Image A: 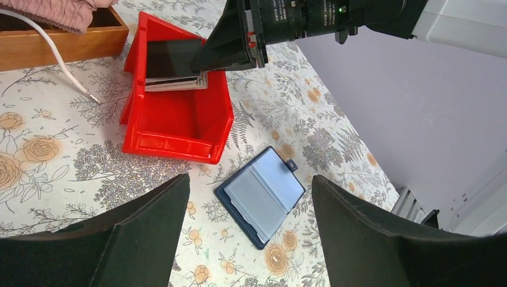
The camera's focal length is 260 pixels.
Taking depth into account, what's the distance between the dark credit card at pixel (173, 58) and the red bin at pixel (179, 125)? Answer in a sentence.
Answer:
The distance of the dark credit card at pixel (173, 58) from the red bin at pixel (179, 125) is about 9.3 cm.
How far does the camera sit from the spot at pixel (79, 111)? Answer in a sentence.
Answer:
The camera depth at the spot at pixel (79, 111) is 29.6 cm.
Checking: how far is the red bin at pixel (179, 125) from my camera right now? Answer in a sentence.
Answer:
Seen from the camera, the red bin at pixel (179, 125) lies at a depth of 37.0 cm.
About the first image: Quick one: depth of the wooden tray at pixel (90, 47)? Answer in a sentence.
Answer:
The estimated depth of the wooden tray at pixel (90, 47) from the camera is 31.9 cm.
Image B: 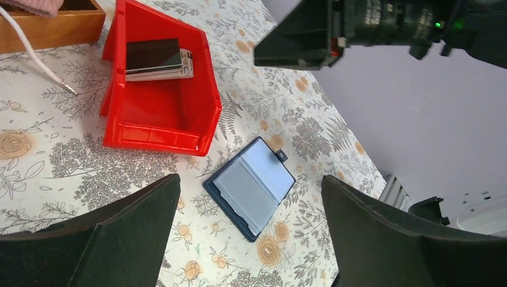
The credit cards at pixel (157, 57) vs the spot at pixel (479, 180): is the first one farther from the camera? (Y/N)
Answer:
N
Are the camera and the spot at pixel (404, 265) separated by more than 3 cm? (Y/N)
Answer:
Y
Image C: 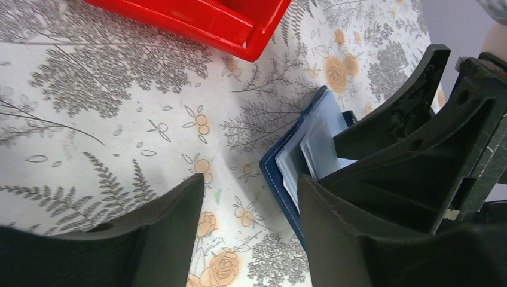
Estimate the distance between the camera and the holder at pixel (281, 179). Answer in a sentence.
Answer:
The estimated depth of the holder at pixel (281, 179) from the camera is 19.3 cm.
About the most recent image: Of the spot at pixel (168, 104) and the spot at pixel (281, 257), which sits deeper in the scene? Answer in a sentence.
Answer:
Seen from the camera, of the spot at pixel (168, 104) and the spot at pixel (281, 257) the further one is the spot at pixel (281, 257).
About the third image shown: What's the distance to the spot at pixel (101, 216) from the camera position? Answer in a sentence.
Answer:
From where the picture was taken, the spot at pixel (101, 216) is about 15.7 cm away.
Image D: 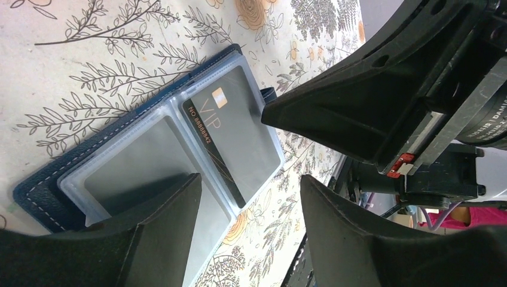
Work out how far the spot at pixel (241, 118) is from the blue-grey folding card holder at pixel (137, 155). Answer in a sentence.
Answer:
The straight-line distance between the spot at pixel (241, 118) and the blue-grey folding card holder at pixel (137, 155) is 7.5 cm.
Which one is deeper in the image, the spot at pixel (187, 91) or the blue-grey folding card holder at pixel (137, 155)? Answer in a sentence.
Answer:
Ranking the blue-grey folding card holder at pixel (137, 155) and the spot at pixel (187, 91) by depth, the farther comes out as the spot at pixel (187, 91).
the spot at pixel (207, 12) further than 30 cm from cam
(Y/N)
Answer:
N
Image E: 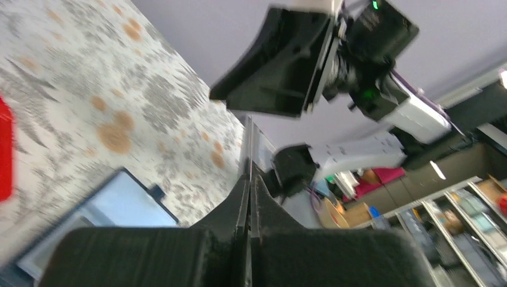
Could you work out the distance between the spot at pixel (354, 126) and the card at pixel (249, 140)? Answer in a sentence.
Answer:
A straight line from the spot at pixel (354, 126) to the card at pixel (249, 140) would be 35.1 cm long.
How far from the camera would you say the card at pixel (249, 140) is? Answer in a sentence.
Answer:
Measured from the camera, the card at pixel (249, 140) is 70.4 cm away.
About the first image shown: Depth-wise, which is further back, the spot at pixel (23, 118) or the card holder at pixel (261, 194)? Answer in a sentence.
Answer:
Of the spot at pixel (23, 118) and the card holder at pixel (261, 194), the one farther from the camera is the card holder at pixel (261, 194).
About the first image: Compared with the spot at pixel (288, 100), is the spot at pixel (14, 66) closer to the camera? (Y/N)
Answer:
Y
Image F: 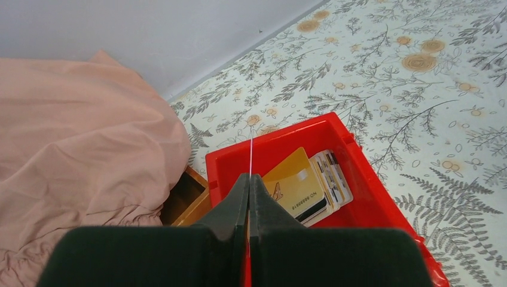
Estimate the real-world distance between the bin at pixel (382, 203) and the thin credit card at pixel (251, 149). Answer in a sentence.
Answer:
The actual distance between the bin at pixel (382, 203) and the thin credit card at pixel (251, 149) is close to 10.7 cm.
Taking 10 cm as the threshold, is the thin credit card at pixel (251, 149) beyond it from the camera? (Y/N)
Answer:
Y
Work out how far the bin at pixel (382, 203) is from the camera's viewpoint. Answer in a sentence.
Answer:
The bin at pixel (382, 203) has a depth from the camera of 16.3 cm.
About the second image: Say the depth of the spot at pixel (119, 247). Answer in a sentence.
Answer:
The range from the camera to the spot at pixel (119, 247) is 8.0 cm.
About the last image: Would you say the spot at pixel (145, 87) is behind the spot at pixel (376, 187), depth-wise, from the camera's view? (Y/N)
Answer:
Y
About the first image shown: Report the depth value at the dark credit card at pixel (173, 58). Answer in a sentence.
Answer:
The depth of the dark credit card at pixel (173, 58) is 34.6 cm.
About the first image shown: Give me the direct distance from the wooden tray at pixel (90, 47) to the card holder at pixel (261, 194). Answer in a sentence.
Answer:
The Euclidean distance from the wooden tray at pixel (90, 47) to the card holder at pixel (261, 194) measures 29.9 cm.
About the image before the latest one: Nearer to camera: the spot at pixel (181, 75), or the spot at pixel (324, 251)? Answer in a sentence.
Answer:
Measured from the camera, the closer of the spot at pixel (181, 75) and the spot at pixel (324, 251) is the spot at pixel (324, 251).
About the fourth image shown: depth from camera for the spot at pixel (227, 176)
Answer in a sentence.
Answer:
The distance between the lens and the spot at pixel (227, 176) is 17.1 cm.
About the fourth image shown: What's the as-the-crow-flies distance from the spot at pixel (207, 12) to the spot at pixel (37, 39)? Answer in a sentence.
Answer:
The direct distance between the spot at pixel (207, 12) and the spot at pixel (37, 39) works out to 10.3 cm.
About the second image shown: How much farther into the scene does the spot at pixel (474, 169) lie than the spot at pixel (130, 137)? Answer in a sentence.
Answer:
The front-to-back separation from the spot at pixel (130, 137) back to the spot at pixel (474, 169) is 37.8 cm.
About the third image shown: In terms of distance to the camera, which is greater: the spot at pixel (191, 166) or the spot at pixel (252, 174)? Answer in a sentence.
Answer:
Of the spot at pixel (191, 166) and the spot at pixel (252, 174), the more distant from the viewpoint is the spot at pixel (252, 174).
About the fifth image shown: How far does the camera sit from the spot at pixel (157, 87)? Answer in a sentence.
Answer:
Seen from the camera, the spot at pixel (157, 87) lies at a depth of 48.4 cm.
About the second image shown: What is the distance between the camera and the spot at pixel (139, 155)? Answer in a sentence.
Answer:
The z-distance from the camera to the spot at pixel (139, 155) is 30.6 cm.
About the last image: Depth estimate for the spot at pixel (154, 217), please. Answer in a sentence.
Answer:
The distance between the lens and the spot at pixel (154, 217) is 20.4 cm.
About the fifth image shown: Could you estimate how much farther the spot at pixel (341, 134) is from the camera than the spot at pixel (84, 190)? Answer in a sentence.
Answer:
Depth-wise, the spot at pixel (341, 134) exceeds the spot at pixel (84, 190) by 56.3 cm.
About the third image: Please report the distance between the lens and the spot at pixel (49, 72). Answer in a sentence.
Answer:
Measured from the camera, the spot at pixel (49, 72) is 14.8 cm away.
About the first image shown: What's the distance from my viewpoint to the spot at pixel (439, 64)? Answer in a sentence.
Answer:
The spot at pixel (439, 64) lies at roughly 63.3 cm from the camera.
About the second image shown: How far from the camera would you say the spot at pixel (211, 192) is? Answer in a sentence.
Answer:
From the look of it, the spot at pixel (211, 192) is 33.9 cm from the camera.
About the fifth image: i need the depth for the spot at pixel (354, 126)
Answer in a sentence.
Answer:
The range from the camera to the spot at pixel (354, 126) is 81.0 cm.
